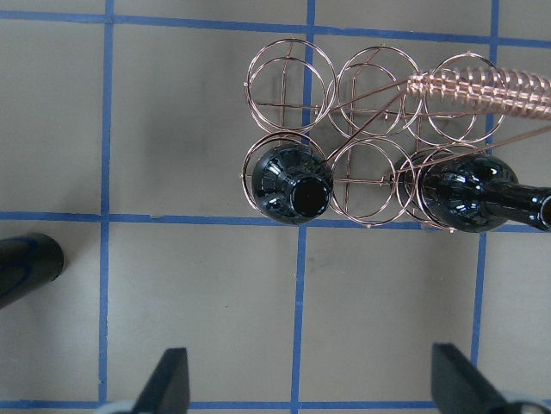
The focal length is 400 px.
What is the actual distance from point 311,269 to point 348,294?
58 mm

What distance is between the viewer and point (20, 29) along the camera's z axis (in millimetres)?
465

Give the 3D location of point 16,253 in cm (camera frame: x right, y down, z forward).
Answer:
(-27.0, 5.0, 40.5)

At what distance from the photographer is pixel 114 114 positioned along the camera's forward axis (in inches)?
18.83

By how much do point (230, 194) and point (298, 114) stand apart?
0.427 ft

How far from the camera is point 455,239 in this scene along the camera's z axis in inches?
20.23

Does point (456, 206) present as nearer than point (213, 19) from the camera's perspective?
Yes

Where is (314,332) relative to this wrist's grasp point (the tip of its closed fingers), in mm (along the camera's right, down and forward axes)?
(33, 104, 350)

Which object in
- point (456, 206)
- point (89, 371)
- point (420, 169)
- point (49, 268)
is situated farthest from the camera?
point (89, 371)

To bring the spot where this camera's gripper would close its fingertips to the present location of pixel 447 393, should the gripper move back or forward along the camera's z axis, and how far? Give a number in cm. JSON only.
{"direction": "back", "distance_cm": 2.8}

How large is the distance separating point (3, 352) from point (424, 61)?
0.635m

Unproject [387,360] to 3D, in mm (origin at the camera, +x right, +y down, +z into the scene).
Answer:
(140, 204, 518)

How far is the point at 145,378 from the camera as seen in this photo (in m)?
0.501

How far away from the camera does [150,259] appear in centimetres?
49.2

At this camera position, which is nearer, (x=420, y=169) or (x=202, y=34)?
(x=420, y=169)

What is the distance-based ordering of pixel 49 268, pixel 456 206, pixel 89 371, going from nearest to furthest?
pixel 456 206 → pixel 49 268 → pixel 89 371

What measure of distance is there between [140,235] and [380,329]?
1.075 feet

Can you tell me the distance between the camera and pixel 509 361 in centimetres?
52.9

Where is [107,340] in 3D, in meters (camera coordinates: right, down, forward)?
(-0.216, 0.169, 0.495)

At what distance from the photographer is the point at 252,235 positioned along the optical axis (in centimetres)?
49.8

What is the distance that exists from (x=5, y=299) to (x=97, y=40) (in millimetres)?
303

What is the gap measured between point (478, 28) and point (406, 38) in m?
0.093

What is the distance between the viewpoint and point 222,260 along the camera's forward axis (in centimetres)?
49.7

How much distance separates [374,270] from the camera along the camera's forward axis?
20.06 inches

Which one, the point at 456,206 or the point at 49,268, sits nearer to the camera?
the point at 456,206

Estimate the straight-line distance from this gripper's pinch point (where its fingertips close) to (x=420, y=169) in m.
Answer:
0.285

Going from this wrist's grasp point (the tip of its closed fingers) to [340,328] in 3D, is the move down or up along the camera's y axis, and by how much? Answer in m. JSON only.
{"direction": "down", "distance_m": 0.099}
